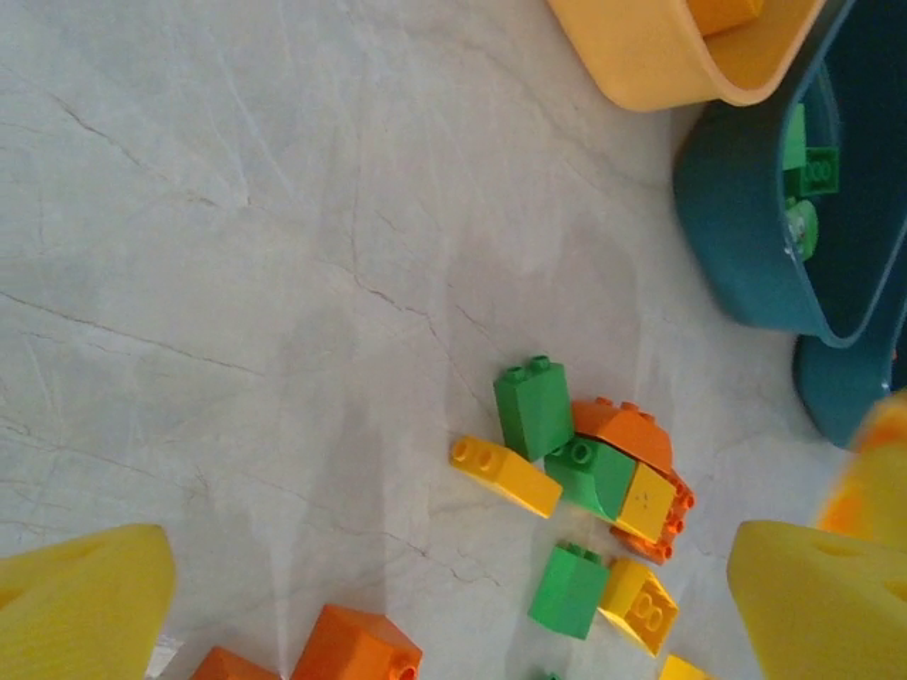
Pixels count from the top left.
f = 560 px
Q1. Is the gripper opening of 0.03 metres wide enough to fit around the smaller yellow brick at (499, 468)? Yes or no?
A1. Yes

Q2. In the wrist camera's frame, what's the left/right, up/down and forward/back translation from the green lego at (530, 393) to the smaller yellow brick at (499, 468)? Answer in meters.
A2. Left by 0.017 metres, down by 0.027 metres and back by 0.028 metres

Q3. quick one: in the image, would the green lego at (530, 393) go down or up to get to the small green brick at (574, 580)?
A3. Down

